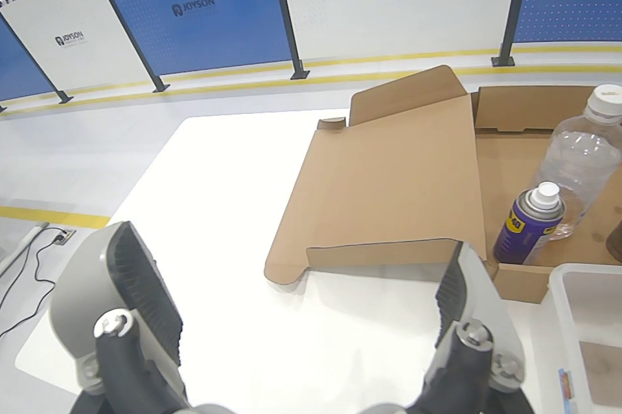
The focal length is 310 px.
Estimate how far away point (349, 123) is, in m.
0.57
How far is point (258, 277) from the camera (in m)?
0.43
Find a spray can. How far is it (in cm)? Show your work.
Location: (538, 209)
Opposite edges: (510, 212), (549, 236)
Span in the image = √((549 - 510)² + (236 - 212)²) = 46 px
Real span ≈ 4.3 cm
Distance = focal length · real span / span in the image = 310 · 4.3 / 46 = 29.0 cm
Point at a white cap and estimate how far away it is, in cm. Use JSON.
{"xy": [610, 99], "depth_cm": 23.8}
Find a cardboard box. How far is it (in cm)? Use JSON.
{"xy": [428, 163], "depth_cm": 41.8}
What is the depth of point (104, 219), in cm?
187.5
